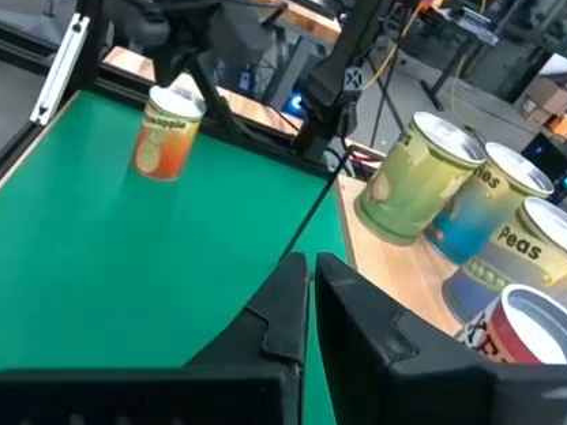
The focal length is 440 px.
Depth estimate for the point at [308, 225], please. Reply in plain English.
The estimated depth of the point at [308, 225] from the camera is 61.3 centimeters.
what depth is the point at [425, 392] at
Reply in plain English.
The point at [425, 392] lies at roughly 4.7 centimeters from the camera.
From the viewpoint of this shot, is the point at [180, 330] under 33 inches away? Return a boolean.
True
